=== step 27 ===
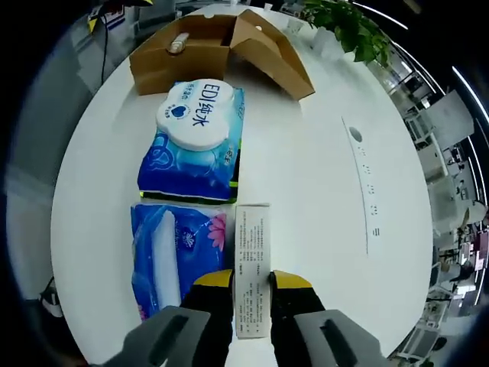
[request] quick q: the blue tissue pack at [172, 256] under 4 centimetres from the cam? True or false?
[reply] False
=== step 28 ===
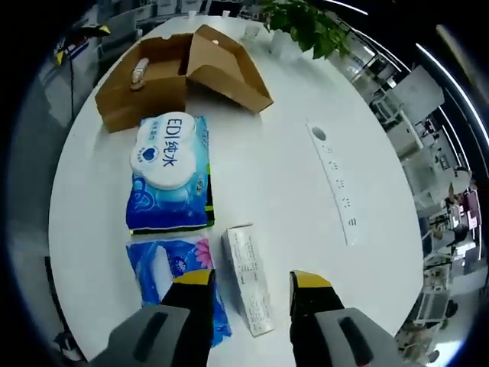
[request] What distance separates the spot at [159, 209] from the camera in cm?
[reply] 13.9 centimetres
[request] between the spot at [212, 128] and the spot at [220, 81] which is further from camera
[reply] The spot at [212, 128]
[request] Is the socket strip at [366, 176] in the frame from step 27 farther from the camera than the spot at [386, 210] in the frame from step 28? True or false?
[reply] False
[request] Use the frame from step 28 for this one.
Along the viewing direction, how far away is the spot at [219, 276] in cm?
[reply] 18.4 centimetres
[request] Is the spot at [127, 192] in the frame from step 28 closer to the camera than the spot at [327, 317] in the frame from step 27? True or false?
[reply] False
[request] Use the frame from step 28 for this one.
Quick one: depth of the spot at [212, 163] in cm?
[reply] 23.2 centimetres
